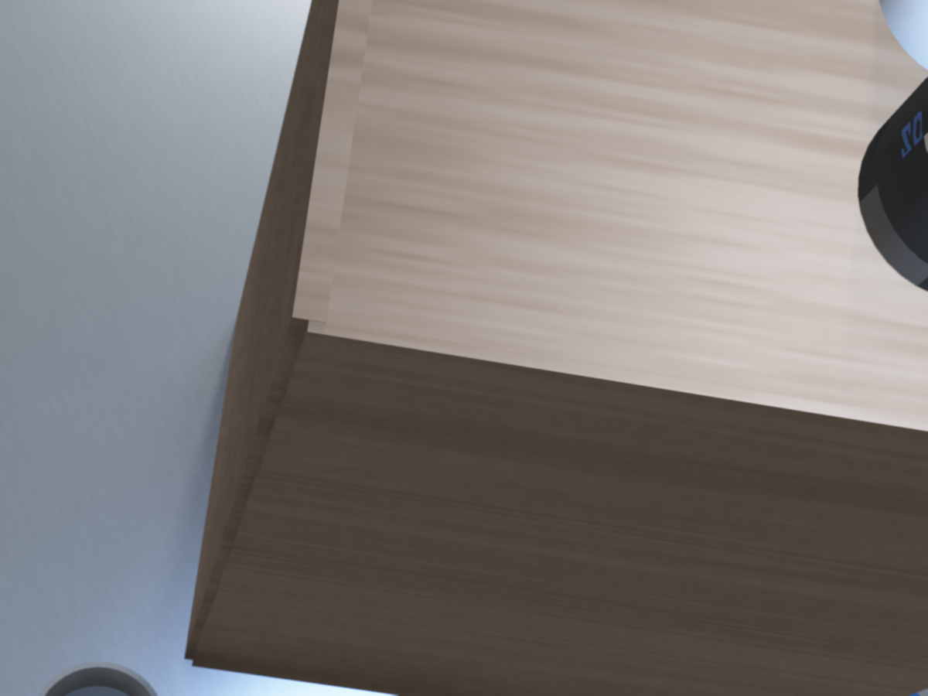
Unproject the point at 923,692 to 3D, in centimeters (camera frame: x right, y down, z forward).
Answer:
(27.7, 20.8, 146.1)

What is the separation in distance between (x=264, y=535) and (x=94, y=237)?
49.4cm

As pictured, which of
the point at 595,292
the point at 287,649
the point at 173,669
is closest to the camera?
the point at 595,292

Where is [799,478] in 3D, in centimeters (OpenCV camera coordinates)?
(11.1, 4.3, 80.3)

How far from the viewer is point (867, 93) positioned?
2.477ft

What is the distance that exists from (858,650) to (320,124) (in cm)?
47.5

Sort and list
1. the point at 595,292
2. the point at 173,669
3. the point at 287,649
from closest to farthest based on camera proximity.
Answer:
the point at 595,292, the point at 287,649, the point at 173,669

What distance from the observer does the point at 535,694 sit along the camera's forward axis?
4.404ft

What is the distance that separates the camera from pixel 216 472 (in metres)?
1.343

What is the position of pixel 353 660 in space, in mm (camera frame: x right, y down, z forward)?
(-59, 168, 1301)

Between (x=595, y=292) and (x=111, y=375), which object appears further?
(x=111, y=375)

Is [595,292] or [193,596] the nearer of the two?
[595,292]

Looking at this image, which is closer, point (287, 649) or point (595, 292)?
point (595, 292)

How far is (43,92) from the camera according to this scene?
147.4 centimetres

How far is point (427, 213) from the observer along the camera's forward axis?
722 mm

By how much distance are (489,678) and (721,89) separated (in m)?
0.618

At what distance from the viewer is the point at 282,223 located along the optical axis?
3.005ft

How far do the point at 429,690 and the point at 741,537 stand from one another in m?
0.510

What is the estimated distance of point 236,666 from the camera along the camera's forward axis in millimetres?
1376

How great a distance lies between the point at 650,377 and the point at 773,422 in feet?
0.153

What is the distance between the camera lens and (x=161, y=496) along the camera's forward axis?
142.1 cm

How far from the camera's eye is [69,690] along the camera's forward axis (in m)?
1.367

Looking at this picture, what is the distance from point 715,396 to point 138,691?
2.285 feet
